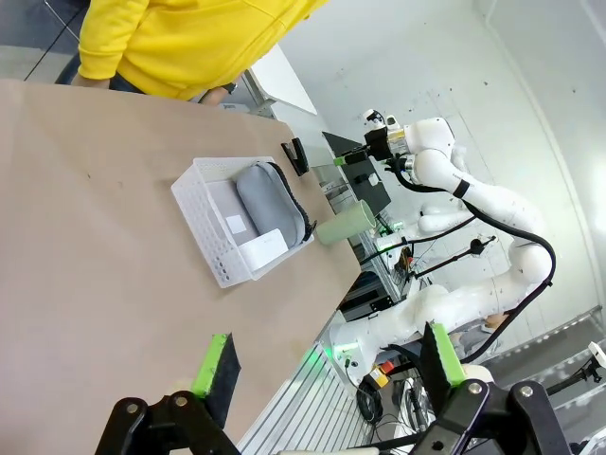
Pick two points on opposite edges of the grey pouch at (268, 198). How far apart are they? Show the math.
Real size ≈ 18.6 cm
Edge pixels: (249, 168), (297, 245)
Size in pixels = √((297 - 249)² + (245 - 168)²) = 91 px
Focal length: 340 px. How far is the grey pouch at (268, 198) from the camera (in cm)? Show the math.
Depth = focal length × real size / size in pixels = 340 × 18.6 / 91 = 69.5 cm
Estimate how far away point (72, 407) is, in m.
0.266
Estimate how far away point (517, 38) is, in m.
2.015
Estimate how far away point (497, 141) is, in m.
2.480
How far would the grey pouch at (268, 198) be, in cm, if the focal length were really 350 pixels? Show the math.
Depth = focal length × real size / size in pixels = 350 × 18.6 / 91 = 71.5 cm
